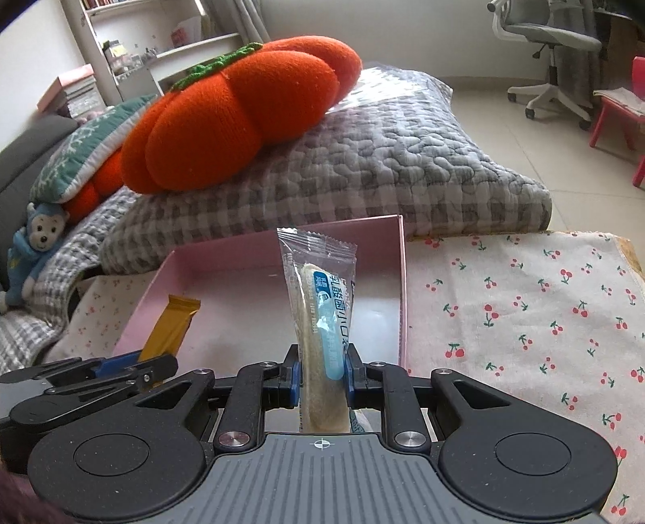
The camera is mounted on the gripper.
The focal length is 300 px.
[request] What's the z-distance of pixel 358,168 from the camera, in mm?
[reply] 280 mm.
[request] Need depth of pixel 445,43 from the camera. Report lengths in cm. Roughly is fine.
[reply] 136 cm.
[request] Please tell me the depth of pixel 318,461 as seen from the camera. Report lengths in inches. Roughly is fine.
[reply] 2 in.
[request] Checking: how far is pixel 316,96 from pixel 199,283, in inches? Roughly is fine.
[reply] 10 in.
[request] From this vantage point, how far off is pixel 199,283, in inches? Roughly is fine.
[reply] 13 in.
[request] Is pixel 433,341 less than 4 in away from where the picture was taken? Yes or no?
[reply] No.
